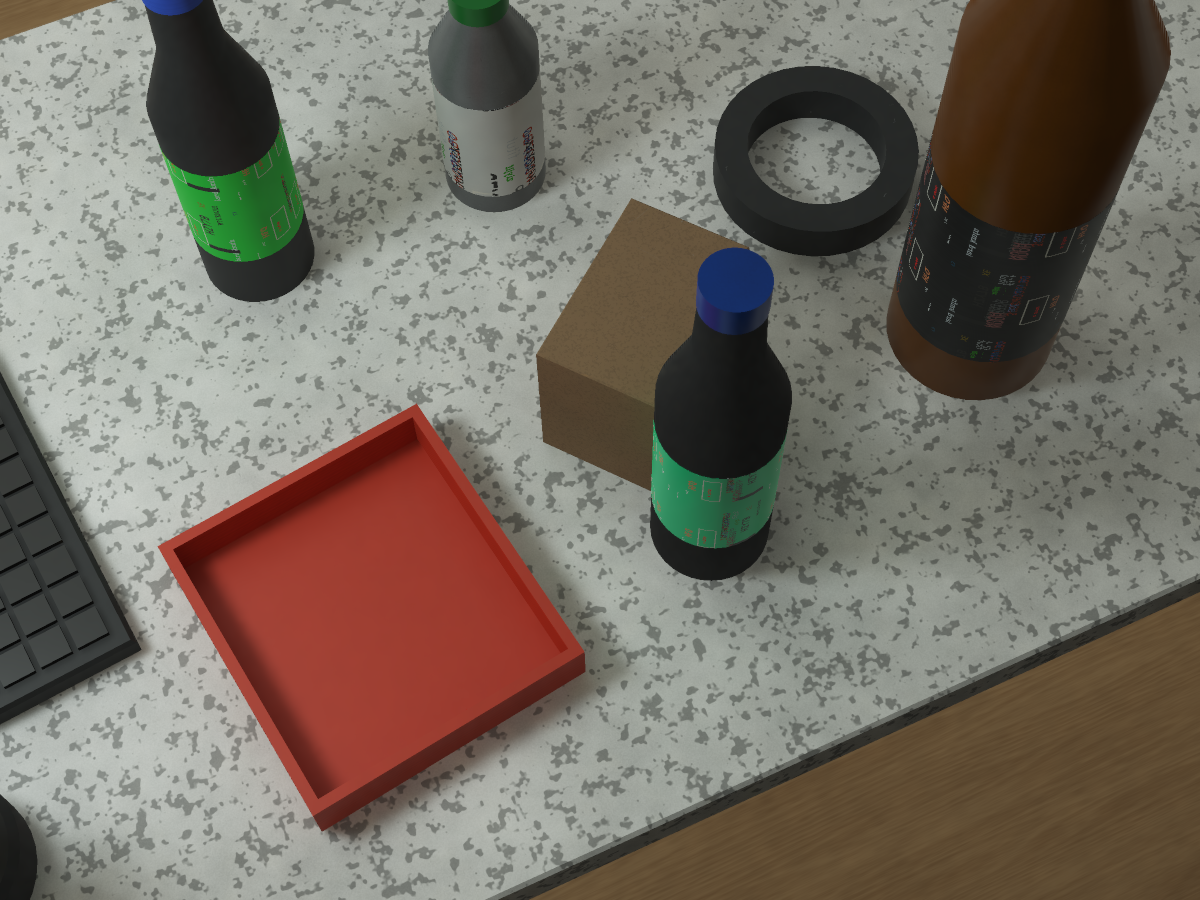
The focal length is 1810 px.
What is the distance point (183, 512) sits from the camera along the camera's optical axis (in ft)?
3.019

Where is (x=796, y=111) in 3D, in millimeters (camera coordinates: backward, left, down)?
(-1023, -111, -191)

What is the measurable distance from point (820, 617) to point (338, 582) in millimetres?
239

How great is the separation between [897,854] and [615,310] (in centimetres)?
104.6

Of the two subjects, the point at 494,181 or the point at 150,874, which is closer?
the point at 150,874

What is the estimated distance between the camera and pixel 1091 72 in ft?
2.377

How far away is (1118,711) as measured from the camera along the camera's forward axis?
1.824 meters

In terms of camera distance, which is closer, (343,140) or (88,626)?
(88,626)

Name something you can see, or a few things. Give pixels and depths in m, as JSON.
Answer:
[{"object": "bottle", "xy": [720, 425], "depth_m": 0.766}]

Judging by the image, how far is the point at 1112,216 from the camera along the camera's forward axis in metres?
0.997

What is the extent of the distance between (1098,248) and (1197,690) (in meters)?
0.976

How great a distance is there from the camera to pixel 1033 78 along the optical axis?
731 mm

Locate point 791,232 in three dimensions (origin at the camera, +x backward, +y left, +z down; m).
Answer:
(-0.970, -0.103, -0.117)

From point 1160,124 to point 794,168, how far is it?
0.210 meters

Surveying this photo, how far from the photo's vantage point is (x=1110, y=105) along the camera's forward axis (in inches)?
28.92

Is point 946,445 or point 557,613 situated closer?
point 557,613

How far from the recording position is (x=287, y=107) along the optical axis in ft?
3.399

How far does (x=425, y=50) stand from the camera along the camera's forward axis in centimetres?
105.4
